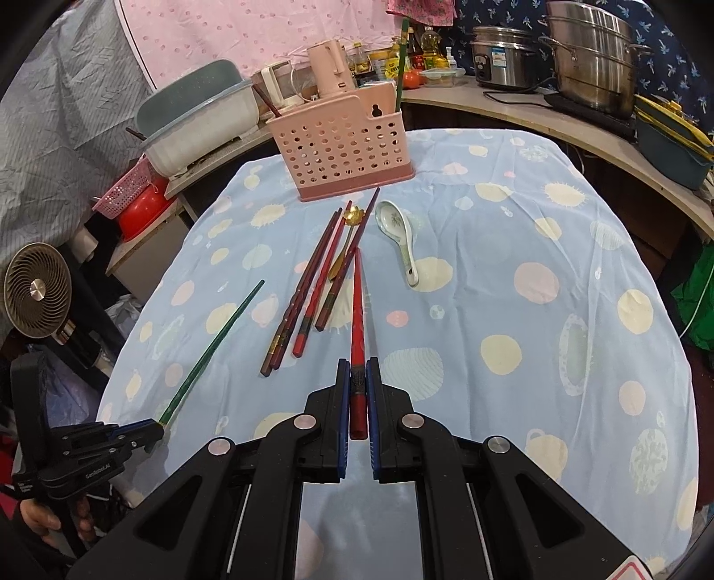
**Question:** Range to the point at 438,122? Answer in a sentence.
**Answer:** Along the camera's viewing axis, the point at 438,122 is 811 millimetres out.

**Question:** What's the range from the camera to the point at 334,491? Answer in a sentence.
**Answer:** Along the camera's viewing axis, the point at 334,491 is 154 millimetres out.

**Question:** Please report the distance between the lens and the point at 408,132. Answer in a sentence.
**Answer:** Looking through the camera, the point at 408,132 is about 463 millimetres away.

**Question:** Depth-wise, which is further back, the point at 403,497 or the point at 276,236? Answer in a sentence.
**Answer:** When the point at 403,497 and the point at 276,236 are compared by camera distance, the farther is the point at 276,236.

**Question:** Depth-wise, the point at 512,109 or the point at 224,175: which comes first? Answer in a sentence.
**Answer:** When the point at 512,109 and the point at 224,175 are compared by distance to the camera, the closer is the point at 512,109.

